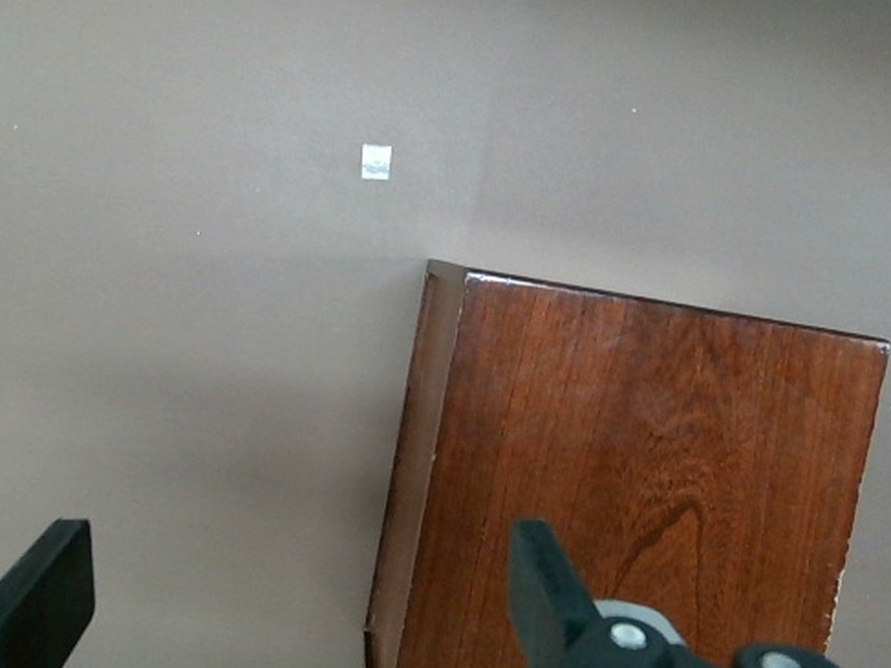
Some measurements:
[request] depth from camera for the block located at (688,441)
Measure in cm.
[reply] 41.8 cm
[request] Could you tell me how far to the left or right the block located at (688,441) is from the fingers (cm)?
[reply] right: 21.3 cm
